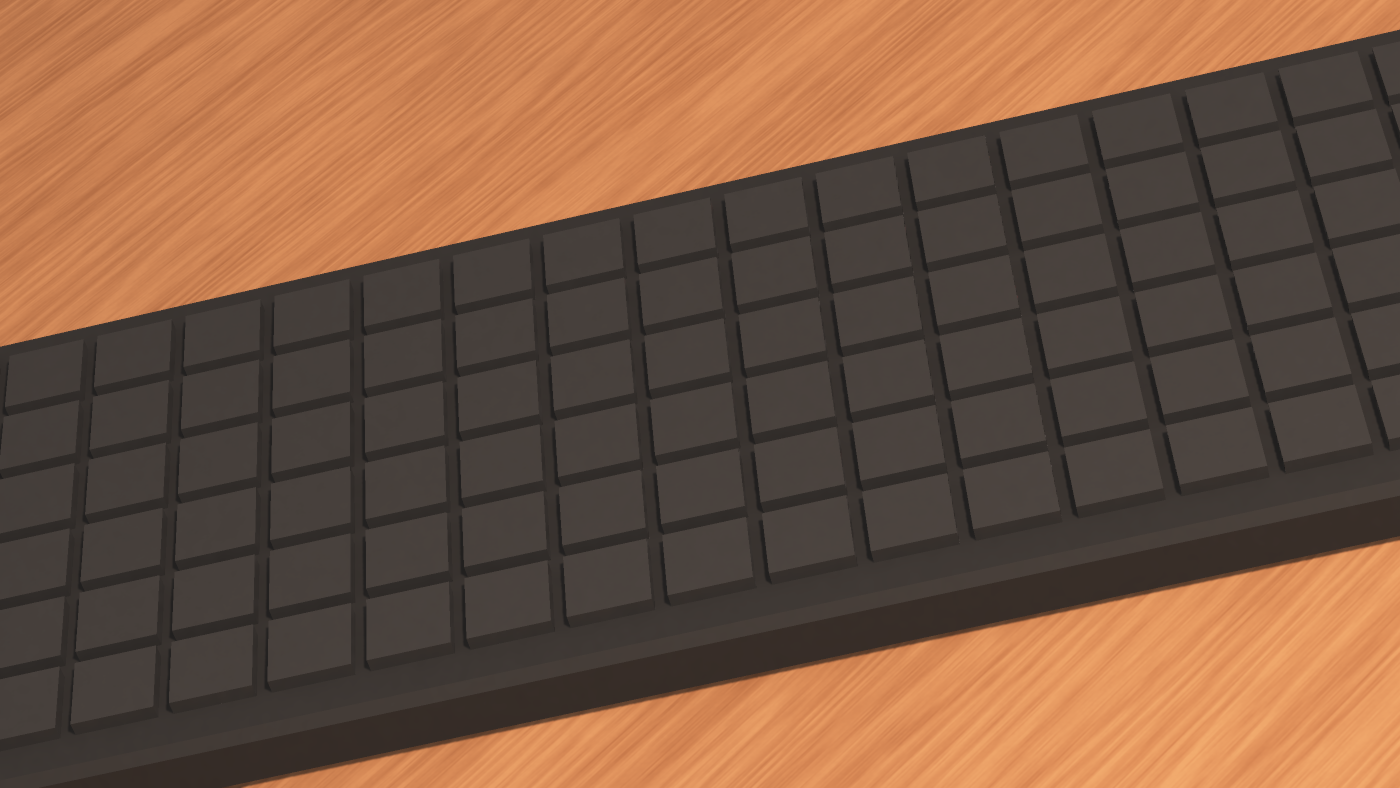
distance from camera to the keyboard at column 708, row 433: 75 centimetres.
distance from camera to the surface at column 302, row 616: 74 centimetres.
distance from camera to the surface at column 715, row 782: 71 centimetres.
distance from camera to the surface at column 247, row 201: 87 centimetres.
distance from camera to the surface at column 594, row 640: 72 centimetres.
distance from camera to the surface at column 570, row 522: 74 centimetres.
